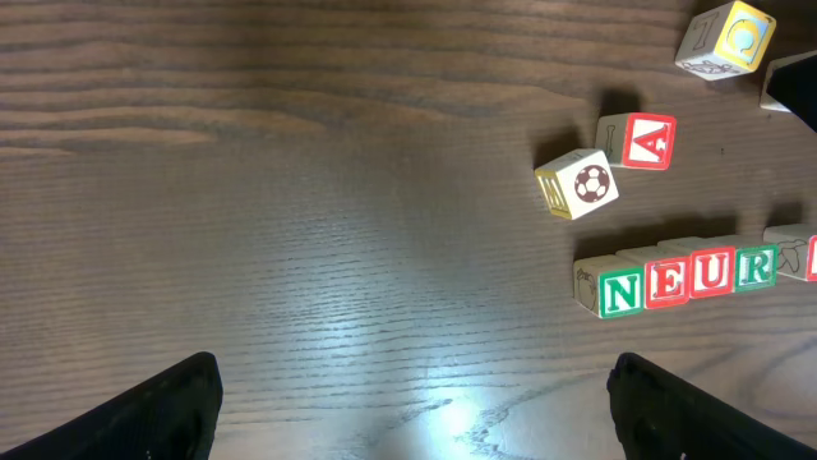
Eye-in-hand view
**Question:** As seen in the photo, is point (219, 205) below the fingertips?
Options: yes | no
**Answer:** no

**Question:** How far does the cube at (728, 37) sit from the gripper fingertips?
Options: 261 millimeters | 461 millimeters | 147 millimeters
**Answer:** 261 millimeters

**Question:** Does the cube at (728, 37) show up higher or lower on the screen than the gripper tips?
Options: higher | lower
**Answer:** higher

